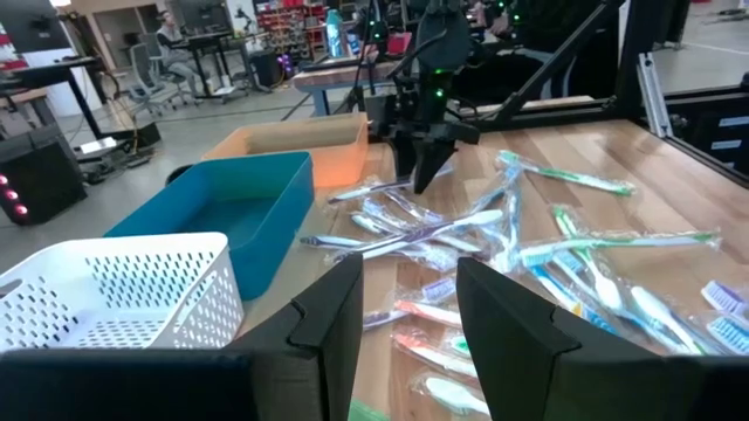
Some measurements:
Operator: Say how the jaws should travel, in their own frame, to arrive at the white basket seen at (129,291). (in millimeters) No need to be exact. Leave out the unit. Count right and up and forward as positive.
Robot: -258, -145, 228
